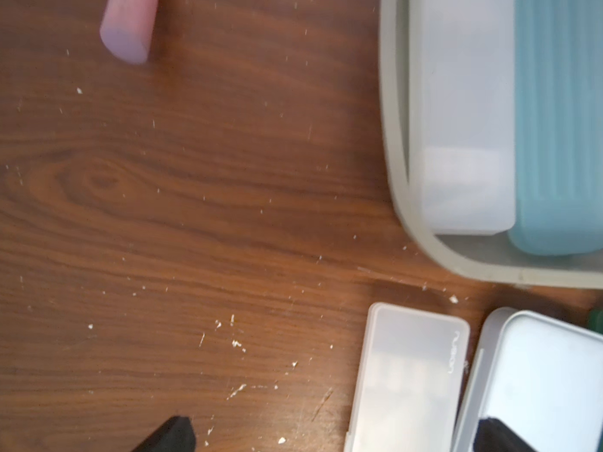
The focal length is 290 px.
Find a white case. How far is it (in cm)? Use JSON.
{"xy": [409, 382], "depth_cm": 20.0}
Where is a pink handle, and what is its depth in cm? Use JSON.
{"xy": [128, 23], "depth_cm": 18.4}
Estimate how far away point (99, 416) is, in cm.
20.8
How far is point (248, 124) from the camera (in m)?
0.223
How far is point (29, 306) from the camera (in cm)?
20.8
